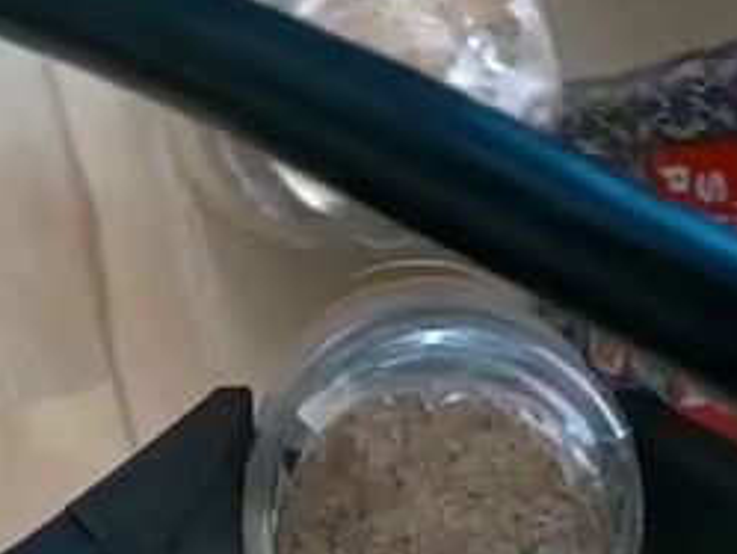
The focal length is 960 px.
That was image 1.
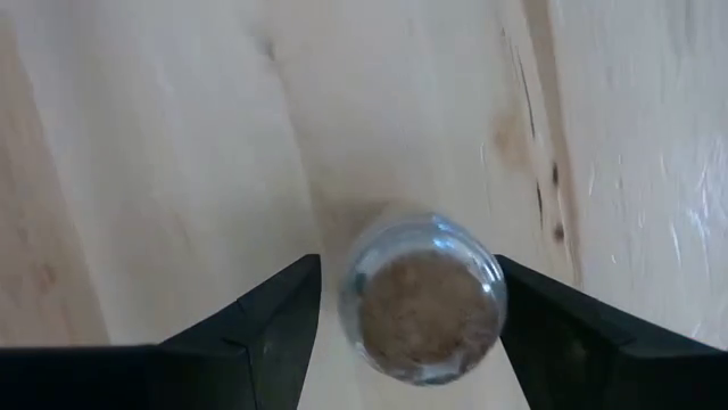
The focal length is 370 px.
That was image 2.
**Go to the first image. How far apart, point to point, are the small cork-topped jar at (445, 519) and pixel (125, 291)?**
About 11.8 cm

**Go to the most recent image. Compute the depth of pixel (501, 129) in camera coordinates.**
About 13.2 cm

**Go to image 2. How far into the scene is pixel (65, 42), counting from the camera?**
About 12.9 cm

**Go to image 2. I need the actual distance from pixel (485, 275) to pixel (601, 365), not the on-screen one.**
About 2.7 cm

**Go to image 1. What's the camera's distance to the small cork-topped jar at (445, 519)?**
About 8.6 cm

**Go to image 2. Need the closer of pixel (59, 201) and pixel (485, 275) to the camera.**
Pixel (485, 275)

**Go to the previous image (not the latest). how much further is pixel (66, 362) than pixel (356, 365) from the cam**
About 9.6 cm

